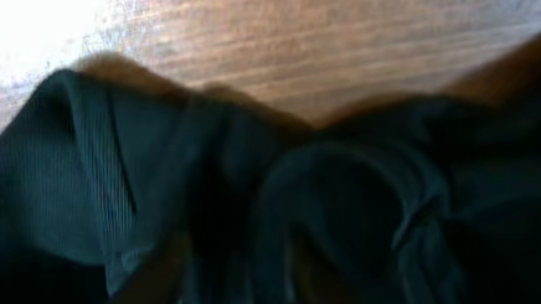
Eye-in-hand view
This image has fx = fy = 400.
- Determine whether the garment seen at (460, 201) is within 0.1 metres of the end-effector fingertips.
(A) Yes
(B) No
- (A)
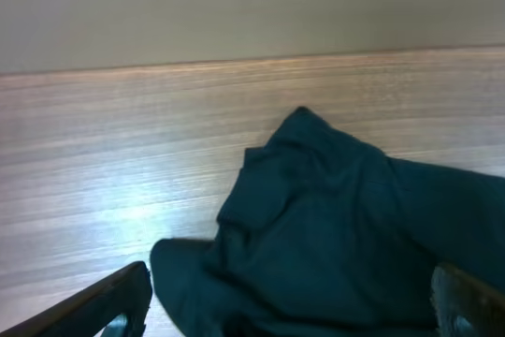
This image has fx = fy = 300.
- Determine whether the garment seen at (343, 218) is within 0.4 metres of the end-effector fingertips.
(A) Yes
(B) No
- (A)
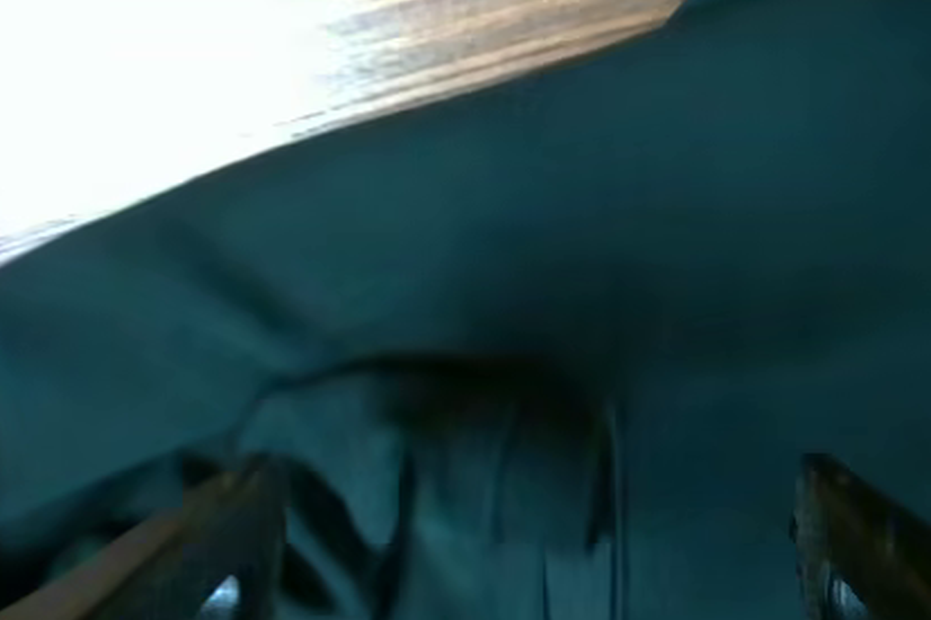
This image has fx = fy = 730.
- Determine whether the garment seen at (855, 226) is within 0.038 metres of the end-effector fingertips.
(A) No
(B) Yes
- (A)
